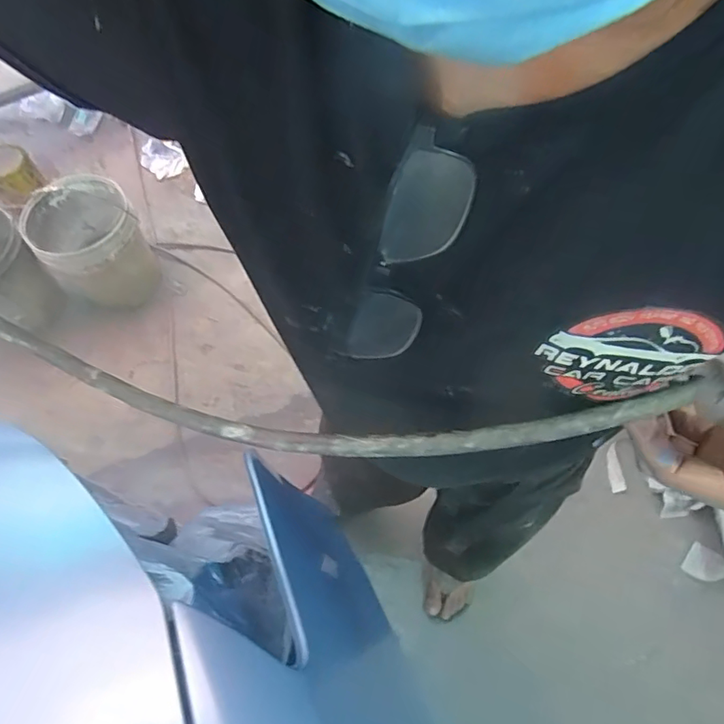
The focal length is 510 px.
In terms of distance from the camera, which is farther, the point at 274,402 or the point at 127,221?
the point at 274,402

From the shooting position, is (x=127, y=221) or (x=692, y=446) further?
(x=127, y=221)

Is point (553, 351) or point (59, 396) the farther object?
point (59, 396)

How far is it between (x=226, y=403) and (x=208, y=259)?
0.61 metres

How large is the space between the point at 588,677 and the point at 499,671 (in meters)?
0.32

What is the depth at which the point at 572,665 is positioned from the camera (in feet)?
5.20

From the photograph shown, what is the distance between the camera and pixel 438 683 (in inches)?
70.63

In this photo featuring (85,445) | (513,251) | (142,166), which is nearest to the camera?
(513,251)

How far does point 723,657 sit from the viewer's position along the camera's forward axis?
1.56 metres

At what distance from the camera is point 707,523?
4.738ft

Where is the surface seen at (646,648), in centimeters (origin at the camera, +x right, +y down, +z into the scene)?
(83.6, 84.2, 148.4)

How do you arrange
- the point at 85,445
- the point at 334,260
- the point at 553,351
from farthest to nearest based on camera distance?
the point at 85,445 → the point at 334,260 → the point at 553,351

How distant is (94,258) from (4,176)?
650mm

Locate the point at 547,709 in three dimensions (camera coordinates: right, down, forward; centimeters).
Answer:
(62.4, 116.6, 169.5)

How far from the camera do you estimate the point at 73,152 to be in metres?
2.11

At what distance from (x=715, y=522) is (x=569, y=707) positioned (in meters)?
0.78

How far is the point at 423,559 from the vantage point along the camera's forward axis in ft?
4.68

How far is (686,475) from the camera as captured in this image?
28.2 cm

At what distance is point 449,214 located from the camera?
8.89 inches

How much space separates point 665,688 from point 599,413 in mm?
1836

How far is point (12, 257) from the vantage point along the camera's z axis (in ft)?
4.77

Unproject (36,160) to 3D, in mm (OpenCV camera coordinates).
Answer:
(-1324, -821, 2058)

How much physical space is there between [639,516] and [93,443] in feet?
5.42
